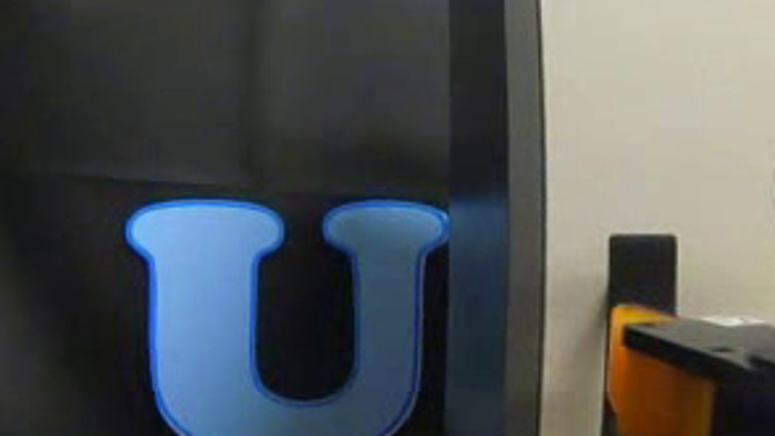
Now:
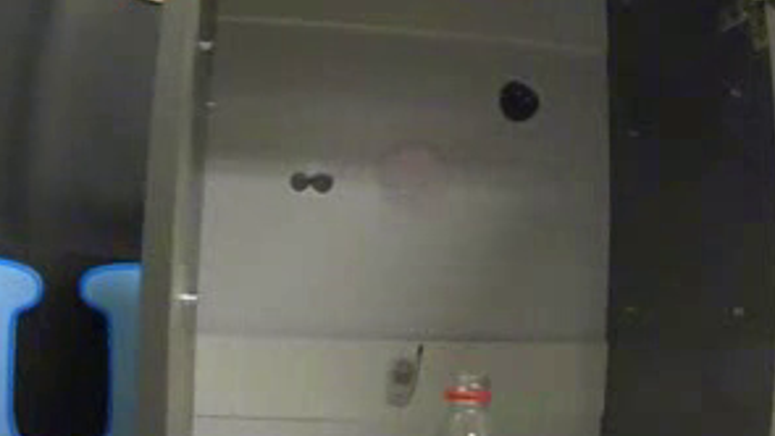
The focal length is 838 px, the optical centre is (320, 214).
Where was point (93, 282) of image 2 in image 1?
[338, 220]
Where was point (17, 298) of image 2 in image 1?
[258, 241]
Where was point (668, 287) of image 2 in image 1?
out of view
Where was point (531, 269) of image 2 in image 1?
out of view
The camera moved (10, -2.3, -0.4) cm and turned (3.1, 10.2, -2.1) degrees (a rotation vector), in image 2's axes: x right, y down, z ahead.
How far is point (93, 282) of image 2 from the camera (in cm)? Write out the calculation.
Match in image 1: (338, 220)
Lens distortion: too large to triangulate
Depth by eye ~ 81.8 cm
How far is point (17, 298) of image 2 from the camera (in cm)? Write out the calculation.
Match in image 1: (258, 241)
Lens distortion: too large to triangulate
Depth by eye ~ 80.2 cm
